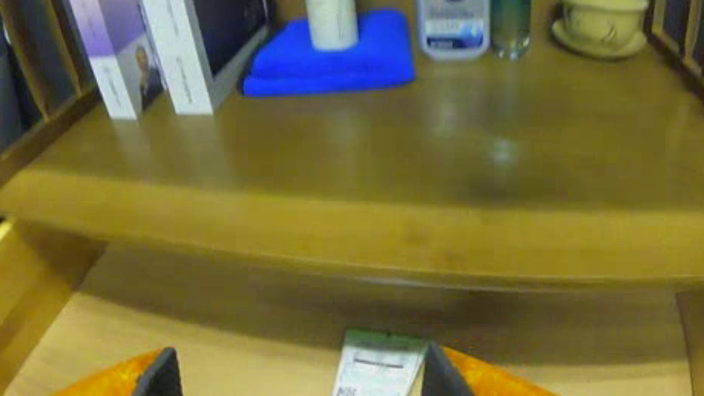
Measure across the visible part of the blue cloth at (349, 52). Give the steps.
True span ≈ 13.0 cm
Endpoints: (252, 65), (408, 45)
Span in pixels = sqrt((408 - 252)^2 + (65 - 45)^2) = 157 px
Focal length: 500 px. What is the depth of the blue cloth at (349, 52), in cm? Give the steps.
Distance = focal length * true span / span in pixels = 500 * 13.0 / 157 = 41.4 cm
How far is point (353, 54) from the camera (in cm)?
38.5
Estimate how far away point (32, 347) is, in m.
0.331
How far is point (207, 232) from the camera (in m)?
0.271
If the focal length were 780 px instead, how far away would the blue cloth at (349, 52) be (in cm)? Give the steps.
Distance = focal length * true span / span in pixels = 780 * 13.0 / 157 = 64.6 cm
